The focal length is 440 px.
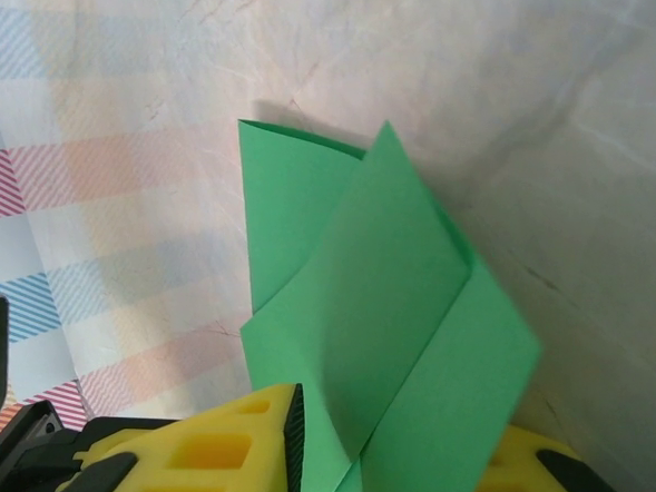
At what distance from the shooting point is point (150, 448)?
6.4 centimetres

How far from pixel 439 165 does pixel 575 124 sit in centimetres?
2.1

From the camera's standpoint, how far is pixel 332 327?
0.317ft

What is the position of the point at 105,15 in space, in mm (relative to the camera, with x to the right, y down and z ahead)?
(-83, -86, 160)

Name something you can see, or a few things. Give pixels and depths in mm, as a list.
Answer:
- paper (388, 295): 81 mm

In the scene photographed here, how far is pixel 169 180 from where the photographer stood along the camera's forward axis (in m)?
0.156

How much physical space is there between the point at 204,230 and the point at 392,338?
0.279 feet

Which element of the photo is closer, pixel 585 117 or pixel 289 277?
pixel 585 117

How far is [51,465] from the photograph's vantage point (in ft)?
0.453

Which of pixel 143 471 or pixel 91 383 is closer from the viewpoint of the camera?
pixel 143 471

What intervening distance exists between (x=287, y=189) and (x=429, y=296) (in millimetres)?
41

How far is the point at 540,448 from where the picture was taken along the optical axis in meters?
0.063

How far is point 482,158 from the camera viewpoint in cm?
6.3

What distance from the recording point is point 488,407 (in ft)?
0.197

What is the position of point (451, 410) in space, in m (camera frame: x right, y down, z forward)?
(0.018, 0.025, 0.065)

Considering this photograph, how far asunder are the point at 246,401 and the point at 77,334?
49.4 cm

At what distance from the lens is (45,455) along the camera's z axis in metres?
0.142

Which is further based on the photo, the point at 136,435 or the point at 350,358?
the point at 136,435
